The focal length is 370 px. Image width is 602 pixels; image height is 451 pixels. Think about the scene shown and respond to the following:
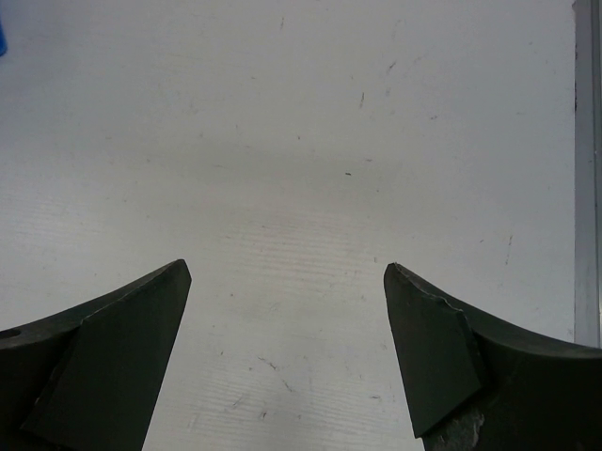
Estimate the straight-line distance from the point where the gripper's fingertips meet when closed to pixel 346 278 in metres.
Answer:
0.15

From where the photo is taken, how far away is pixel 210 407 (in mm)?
267

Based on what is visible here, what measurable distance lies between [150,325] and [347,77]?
27.9 centimetres

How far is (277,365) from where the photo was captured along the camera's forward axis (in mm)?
274

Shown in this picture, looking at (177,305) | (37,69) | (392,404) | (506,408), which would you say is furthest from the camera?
(37,69)

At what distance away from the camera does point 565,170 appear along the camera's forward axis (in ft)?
1.02

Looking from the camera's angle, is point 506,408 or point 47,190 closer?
point 506,408

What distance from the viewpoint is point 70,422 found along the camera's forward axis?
0.07 meters

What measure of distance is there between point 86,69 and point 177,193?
142 millimetres

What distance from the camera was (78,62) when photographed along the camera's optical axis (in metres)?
0.32

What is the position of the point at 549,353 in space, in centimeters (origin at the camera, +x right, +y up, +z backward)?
(4.2, -2.1, -6.1)

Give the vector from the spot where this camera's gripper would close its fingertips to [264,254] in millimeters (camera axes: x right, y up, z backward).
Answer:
(-22, -1, -141)

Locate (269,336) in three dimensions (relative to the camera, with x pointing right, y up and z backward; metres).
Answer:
(-0.024, -0.080, -0.278)

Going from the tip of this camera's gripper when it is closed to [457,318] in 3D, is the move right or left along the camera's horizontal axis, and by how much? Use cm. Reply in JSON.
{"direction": "right", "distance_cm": 4.4}

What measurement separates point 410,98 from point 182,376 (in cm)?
29.3

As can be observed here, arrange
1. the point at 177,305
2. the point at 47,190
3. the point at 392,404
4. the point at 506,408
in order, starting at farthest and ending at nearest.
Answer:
the point at 47,190, the point at 392,404, the point at 177,305, the point at 506,408

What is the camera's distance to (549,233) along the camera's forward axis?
0.30m

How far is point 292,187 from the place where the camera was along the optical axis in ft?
0.99

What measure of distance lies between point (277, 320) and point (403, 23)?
0.943 feet

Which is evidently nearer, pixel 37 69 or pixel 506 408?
pixel 506 408

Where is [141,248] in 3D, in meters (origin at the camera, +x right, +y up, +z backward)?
(-0.126, -0.014, -0.289)

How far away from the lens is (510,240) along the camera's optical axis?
0.972ft

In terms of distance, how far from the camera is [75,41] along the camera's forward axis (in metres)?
0.32

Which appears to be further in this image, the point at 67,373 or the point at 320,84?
the point at 320,84

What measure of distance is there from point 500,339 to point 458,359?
0.45 inches

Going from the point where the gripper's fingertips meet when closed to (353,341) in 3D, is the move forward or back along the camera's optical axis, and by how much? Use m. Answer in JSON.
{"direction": "forward", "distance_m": 0.129}

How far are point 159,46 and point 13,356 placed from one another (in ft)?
1.09
